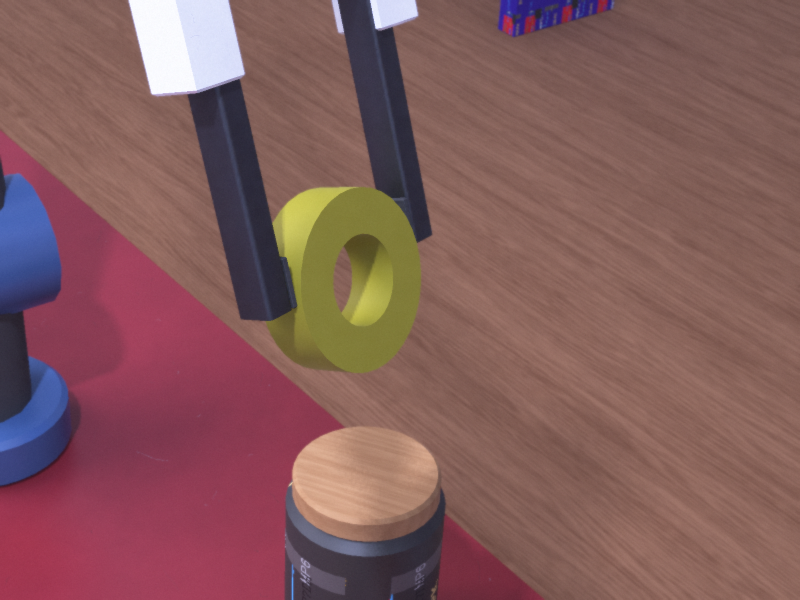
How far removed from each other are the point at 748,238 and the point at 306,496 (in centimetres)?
189.2

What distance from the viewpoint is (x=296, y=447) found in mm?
954

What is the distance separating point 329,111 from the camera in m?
2.810

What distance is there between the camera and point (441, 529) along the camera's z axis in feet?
2.436

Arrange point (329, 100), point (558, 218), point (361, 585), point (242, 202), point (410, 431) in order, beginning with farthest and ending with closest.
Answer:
point (329, 100)
point (558, 218)
point (410, 431)
point (361, 585)
point (242, 202)

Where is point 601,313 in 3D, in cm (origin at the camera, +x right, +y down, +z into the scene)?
(31.9, 2.1, 226.1)

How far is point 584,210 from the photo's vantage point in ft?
8.315

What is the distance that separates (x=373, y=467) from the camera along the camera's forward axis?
0.740 metres

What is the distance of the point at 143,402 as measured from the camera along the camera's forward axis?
98.6 cm

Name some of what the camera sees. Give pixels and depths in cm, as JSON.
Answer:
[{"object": "jar", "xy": [364, 518], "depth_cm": 70.7}]

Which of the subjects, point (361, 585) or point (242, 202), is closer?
point (242, 202)

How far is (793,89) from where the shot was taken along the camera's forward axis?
301.4cm

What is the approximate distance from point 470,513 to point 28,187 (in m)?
1.097

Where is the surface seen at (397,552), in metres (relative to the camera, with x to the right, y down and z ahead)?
(-0.001, 0.127, 0.717)

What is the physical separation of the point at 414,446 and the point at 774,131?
7.381ft

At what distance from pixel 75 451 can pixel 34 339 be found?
0.443ft

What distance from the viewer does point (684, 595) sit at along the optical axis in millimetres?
1750

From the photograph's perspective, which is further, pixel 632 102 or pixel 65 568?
pixel 632 102
